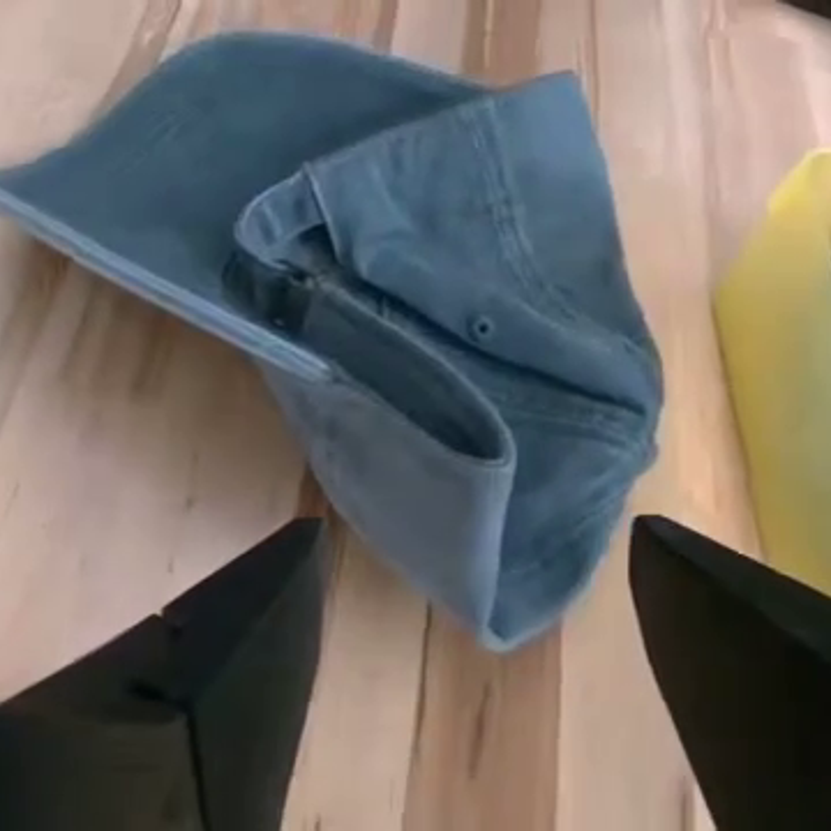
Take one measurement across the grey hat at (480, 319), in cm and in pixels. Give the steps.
True size: about 22.7 cm
Endpoints: (178, 53), (646, 465)
Size in pixels = sqrt((646 - 178)^2 + (465 - 53)^2) = 624 px
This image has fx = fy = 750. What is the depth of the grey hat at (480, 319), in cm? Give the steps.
Distance = focal length * true size / size in pixels = 750 * 22.7 / 624 = 27.3 cm
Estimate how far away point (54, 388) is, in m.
0.226
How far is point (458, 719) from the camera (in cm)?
21.4
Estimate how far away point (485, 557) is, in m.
0.163
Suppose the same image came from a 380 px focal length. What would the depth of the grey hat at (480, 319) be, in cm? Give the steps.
Distance = focal length * true size / size in pixels = 380 * 22.7 / 624 = 13.8 cm
